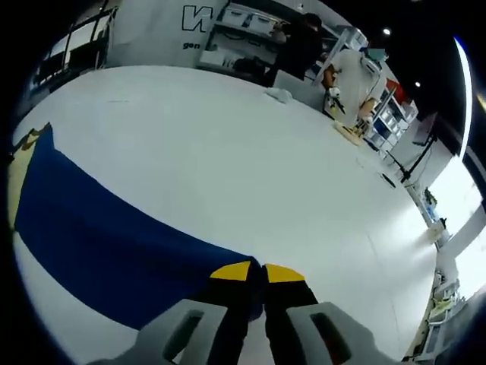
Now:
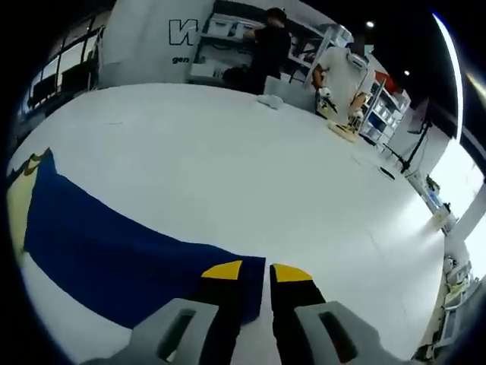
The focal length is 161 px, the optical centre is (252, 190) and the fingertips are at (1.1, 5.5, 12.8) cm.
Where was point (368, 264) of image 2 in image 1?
[364, 270]
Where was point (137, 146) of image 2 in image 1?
[141, 126]
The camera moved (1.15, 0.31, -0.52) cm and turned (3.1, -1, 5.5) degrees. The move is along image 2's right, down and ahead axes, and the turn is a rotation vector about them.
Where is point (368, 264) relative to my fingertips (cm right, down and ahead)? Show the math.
Same point in image 1: (364, 270)
Lens distortion: too large to triangulate
Estimated depth ≈ 16.6 cm
Right of the camera ≈ 16.5 cm
Down from the camera ≈ 10.5 cm
Offset = (right, down, depth) − fingertips = (16.5, 10.5, 16.6) − (1.1, 5.5, 12.8) = (15.4, 5.0, 3.8) cm
Would the fingertips close on that exact spot? no
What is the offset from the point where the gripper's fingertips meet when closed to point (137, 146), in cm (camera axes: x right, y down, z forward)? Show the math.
Same point in image 1: (141, 126)
Lens distortion: too large to triangulate
Estimated depth ≈ 20.9 cm
Right of the camera ≈ -19.1 cm
Down from the camera ≈ -7.3 cm
Offset = (right, down, depth) − fingertips = (-19.1, -7.3, 20.9) − (1.1, 5.5, 12.8) = (-20.2, -12.8, 8.1) cm
Would the fingertips close on that exact spot? no
